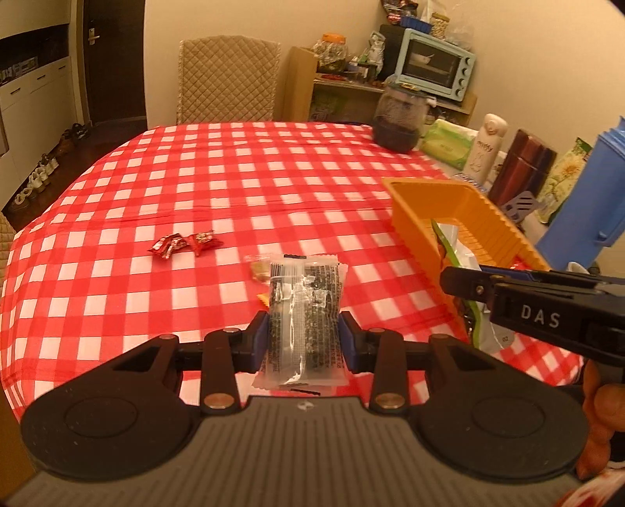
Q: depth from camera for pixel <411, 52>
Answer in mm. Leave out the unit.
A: 1069
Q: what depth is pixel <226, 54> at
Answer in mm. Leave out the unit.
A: 991
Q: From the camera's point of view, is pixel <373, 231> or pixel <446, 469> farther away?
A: pixel <373, 231>
